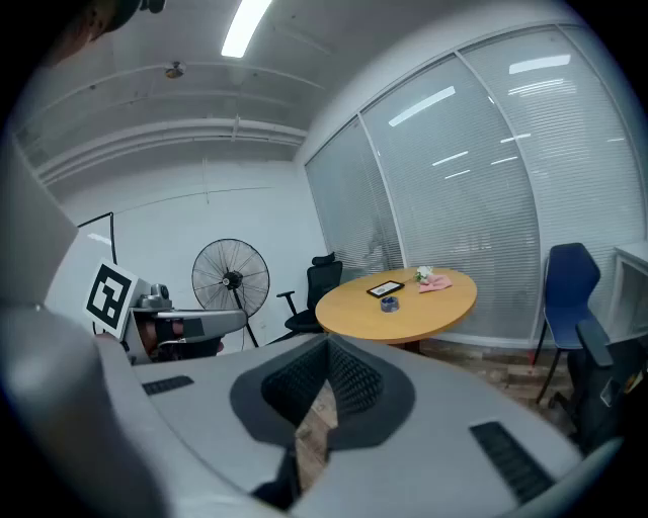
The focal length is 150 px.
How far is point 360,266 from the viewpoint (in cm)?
175.6

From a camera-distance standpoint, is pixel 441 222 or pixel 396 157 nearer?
pixel 441 222

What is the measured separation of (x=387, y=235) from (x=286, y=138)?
1.858 metres

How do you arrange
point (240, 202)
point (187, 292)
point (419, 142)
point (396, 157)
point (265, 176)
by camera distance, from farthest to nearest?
point (265, 176) > point (240, 202) > point (187, 292) > point (396, 157) > point (419, 142)

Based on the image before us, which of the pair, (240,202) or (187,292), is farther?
(240,202)

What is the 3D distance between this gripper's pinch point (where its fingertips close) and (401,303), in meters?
0.736

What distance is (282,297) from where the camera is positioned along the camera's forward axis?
1.894 m

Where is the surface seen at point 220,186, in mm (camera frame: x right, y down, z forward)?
(-1334, -922, 1581)

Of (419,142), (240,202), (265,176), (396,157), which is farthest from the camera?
(265,176)

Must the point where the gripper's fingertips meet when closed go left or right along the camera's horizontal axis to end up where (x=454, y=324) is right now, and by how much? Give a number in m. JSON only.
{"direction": "right", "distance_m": 0.485}

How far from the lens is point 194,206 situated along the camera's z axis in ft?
4.648

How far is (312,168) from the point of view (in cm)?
193.3

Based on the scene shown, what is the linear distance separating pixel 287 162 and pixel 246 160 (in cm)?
60.5

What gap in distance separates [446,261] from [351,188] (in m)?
1.163

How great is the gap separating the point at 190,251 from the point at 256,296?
97.7 cm

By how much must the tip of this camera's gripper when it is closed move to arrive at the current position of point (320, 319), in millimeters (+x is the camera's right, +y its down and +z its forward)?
(-27, 263, 680)

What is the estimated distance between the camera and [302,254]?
2.049 m

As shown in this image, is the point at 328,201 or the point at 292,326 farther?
the point at 328,201

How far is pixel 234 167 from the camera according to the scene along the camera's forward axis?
5.516 feet

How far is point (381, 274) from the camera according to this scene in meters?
1.301

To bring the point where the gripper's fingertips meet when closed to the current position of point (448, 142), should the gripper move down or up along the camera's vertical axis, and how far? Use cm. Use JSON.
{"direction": "up", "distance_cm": 89.6}

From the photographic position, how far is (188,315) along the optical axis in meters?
0.121

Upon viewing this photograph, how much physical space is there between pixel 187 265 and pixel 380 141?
92.10 inches

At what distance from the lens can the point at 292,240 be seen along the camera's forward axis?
2.001 m

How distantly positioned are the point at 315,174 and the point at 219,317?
85.64 inches

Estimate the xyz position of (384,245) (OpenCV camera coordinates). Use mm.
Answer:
(567, -147, 1454)

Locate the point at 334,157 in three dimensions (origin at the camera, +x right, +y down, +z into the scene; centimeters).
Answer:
(9.2, -121.0, 159.8)
